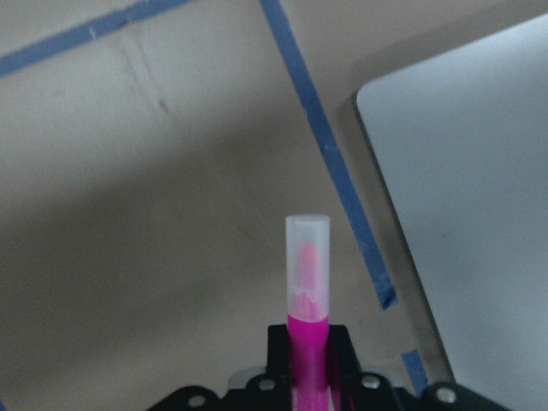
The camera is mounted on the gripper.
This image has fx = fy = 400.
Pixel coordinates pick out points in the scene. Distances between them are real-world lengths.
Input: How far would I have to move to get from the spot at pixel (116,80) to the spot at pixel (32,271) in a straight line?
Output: 11.7 cm.
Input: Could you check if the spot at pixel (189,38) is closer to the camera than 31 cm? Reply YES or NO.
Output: YES.
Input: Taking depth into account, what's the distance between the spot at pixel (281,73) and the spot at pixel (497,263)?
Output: 16.8 cm.
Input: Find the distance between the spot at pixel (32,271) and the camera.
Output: 22.5 cm.
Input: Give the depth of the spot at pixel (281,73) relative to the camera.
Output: 21.2 cm.
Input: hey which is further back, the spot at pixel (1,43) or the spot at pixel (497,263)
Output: The spot at pixel (497,263).
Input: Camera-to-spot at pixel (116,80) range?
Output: 20.8 cm.
